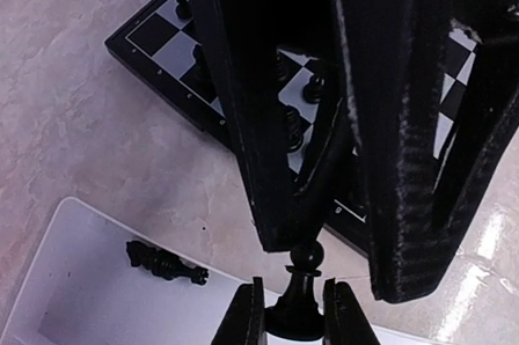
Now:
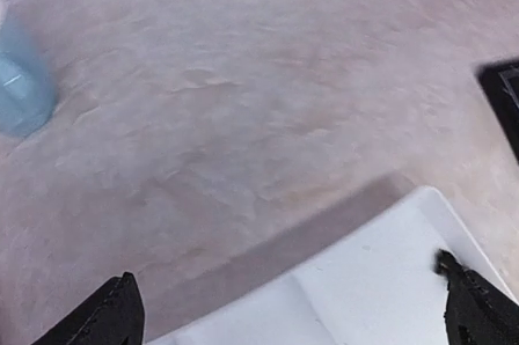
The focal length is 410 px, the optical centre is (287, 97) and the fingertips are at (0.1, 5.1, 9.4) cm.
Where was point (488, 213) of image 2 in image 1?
[163, 179]
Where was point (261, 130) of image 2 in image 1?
out of view
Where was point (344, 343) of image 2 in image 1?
out of view
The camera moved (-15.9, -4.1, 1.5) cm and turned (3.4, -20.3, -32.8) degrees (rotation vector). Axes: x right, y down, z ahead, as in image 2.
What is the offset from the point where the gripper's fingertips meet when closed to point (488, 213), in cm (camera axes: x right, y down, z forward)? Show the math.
Match in image 1: (163, 179)
Lens distortion: too large to triangulate
Depth by eye ≈ 26.8 cm
Right of the camera ≈ 14.7 cm
Down from the camera ≈ 8.5 cm
Offset = (right, down, depth) - fingertips = (14.7, 8.5, 26.8) - (0.1, 5.1, 9.4) = (14.6, 3.4, 17.4) cm
Would the fingertips close on that exact spot? no
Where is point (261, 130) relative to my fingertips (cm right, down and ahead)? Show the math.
Match in image 1: out of view, so can't triangulate
Depth by eye ≈ 31.1 cm
Right of the camera = (x - centre x) * depth / focal length = (261 - 287) * 31.1 / 410 = -2.0 cm
Down from the camera = (y - centre y) * depth / focal length = (130 - 97) * 31.1 / 410 = 2.5 cm
Offset = (right, down, depth) - fingertips = (-2.0, 2.5, 31.1) - (0.1, 5.1, 9.4) = (-2.1, -2.6, 21.7) cm
Would the fingertips close on that exact spot? no
